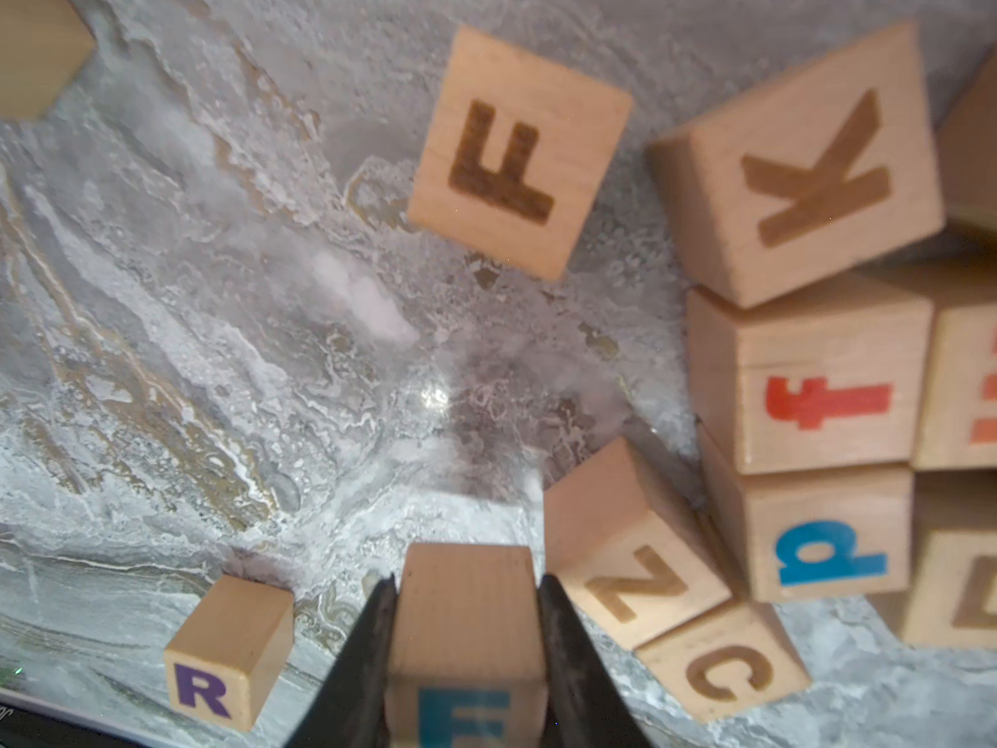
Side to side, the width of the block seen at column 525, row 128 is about 1.1 in.
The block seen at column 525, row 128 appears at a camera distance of 2.7 in.
